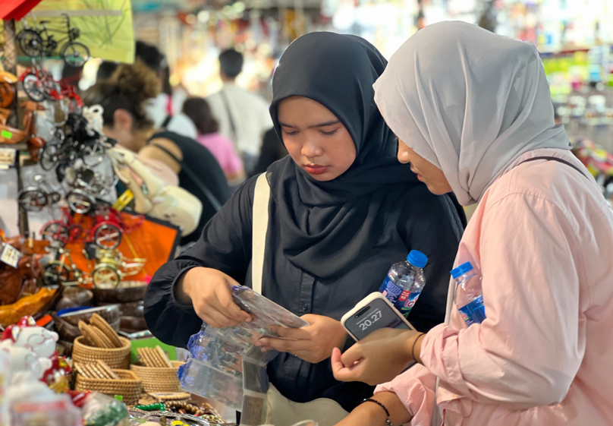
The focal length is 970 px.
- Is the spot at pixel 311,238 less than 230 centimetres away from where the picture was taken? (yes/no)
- Yes.
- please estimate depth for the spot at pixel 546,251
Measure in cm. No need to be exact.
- The spot at pixel 546,251 sits 138 centimetres from the camera.
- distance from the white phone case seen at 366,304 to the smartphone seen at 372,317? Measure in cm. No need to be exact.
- The segment joining the white phone case seen at 366,304 and the smartphone seen at 372,317 has a length of 3 centimetres.
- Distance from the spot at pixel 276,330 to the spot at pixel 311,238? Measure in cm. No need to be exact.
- Going straight from the spot at pixel 311,238 to the spot at pixel 276,330 covers 19 centimetres.
